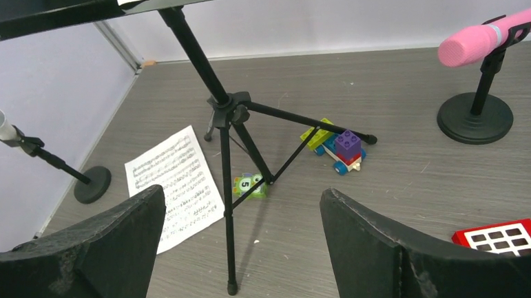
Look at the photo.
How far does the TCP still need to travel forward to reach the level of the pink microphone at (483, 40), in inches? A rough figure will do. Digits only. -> 10
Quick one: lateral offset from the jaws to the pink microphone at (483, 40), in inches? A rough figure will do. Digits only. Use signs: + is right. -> 11
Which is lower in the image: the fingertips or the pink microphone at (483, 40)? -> the fingertips
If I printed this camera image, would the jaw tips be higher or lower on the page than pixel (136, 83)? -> lower
